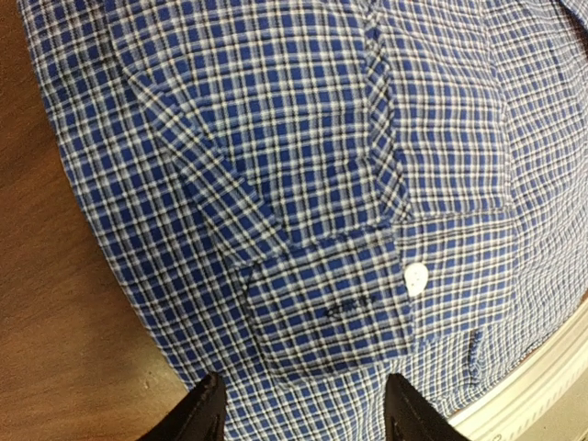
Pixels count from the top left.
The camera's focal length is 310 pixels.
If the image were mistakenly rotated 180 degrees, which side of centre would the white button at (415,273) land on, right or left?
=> Left.
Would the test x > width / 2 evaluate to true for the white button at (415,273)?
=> Yes.
